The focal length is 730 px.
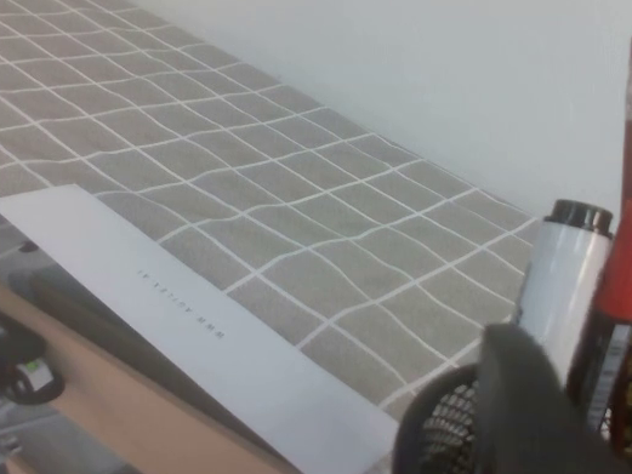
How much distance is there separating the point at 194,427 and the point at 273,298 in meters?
0.103

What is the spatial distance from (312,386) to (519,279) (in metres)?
0.190

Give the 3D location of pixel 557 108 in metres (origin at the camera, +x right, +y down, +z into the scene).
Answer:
(0.157, -0.084, 0.485)

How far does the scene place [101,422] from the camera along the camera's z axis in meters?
0.244

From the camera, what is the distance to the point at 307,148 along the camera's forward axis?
1.723ft

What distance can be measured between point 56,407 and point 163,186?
199 millimetres

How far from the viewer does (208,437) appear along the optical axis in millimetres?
249

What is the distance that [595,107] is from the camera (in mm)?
468

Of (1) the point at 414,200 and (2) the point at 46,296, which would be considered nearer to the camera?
(2) the point at 46,296

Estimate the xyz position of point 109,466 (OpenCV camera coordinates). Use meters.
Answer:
(-0.065, 0.072, 0.230)

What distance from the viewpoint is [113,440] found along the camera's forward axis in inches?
9.41

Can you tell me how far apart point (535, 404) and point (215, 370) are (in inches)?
7.96

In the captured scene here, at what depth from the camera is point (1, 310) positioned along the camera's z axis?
27.4 centimetres

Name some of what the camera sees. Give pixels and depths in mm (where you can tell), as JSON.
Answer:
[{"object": "red pen", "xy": [630, 263], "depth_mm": 155}, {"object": "black wire pen holder", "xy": [442, 434]}]

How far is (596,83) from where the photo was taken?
464 millimetres

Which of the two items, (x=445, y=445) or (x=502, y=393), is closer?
(x=502, y=393)

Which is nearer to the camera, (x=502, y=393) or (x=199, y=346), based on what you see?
(x=502, y=393)

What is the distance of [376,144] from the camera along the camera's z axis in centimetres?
56.1
